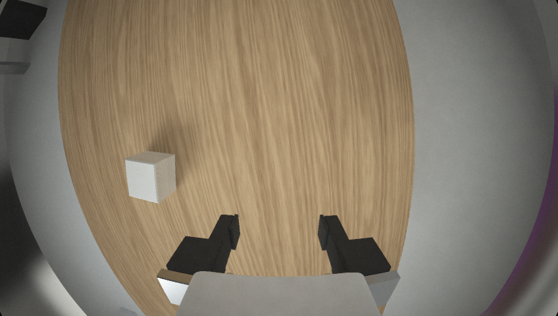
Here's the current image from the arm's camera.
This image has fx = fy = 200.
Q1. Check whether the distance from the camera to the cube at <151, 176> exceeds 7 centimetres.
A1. Yep

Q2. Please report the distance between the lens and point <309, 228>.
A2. Around 21.0 centimetres

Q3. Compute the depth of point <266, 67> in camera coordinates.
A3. Around 17.3 centimetres

